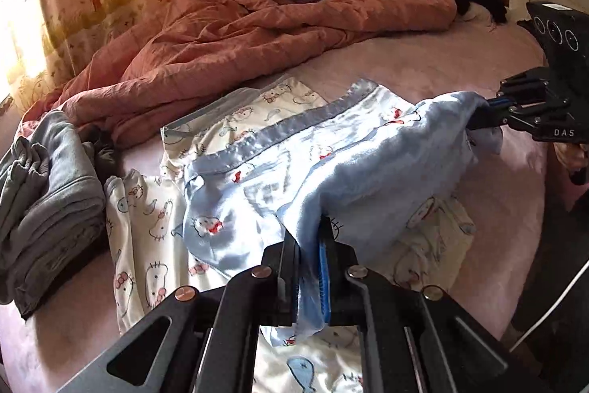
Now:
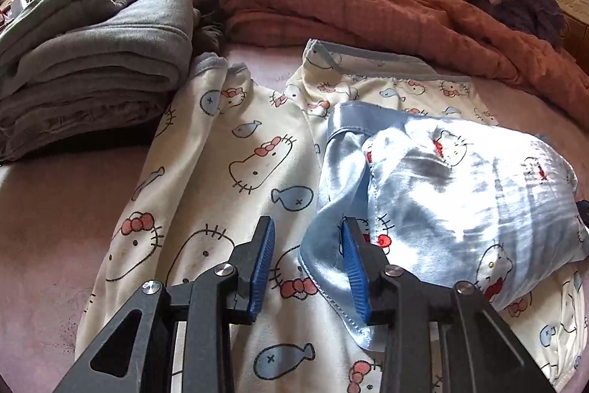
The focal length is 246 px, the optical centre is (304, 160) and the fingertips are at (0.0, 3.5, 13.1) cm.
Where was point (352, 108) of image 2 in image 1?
[192, 166]
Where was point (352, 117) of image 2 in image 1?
[191, 172]
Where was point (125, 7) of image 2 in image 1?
[49, 172]
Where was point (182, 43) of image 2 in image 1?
[94, 182]
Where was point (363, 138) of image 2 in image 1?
[198, 181]
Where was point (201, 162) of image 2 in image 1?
[134, 237]
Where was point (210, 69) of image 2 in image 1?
[114, 188]
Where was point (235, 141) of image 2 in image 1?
[146, 217]
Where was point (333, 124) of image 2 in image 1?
[185, 181]
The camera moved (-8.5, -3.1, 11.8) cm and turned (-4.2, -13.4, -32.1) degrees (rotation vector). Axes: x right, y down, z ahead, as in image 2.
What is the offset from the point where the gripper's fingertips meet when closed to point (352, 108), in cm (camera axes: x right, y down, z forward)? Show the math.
Match in image 1: (192, 166)
Lens distortion: too large to triangulate
Depth by eye ≈ 17.7 cm
Right of the camera ≈ 3.6 cm
Down from the camera ≈ -3.8 cm
Offset = (right, down, depth) - fingertips = (3.6, -3.8, 17.7) - (0.0, 3.5, 13.1) = (3.6, -7.3, 4.6) cm
If I closed now, would that point be between the fingertips? no
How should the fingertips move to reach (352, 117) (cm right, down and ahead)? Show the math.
Match in image 1: (191, 172)
Lens distortion: too large to triangulate
Depth by eye ≈ 17.2 cm
Right of the camera = (x - centre x) * depth / focal length = (352 - 304) * 17.2 / 246 = 3.4 cm
Down from the camera = (y - centre y) * depth / focal length = (117 - 160) * 17.2 / 246 = -3.0 cm
Offset = (right, down, depth) - fingertips = (3.4, -3.0, 17.2) - (0.0, 3.5, 13.1) = (3.4, -6.5, 4.1) cm
If I closed now, would that point be between the fingertips? no
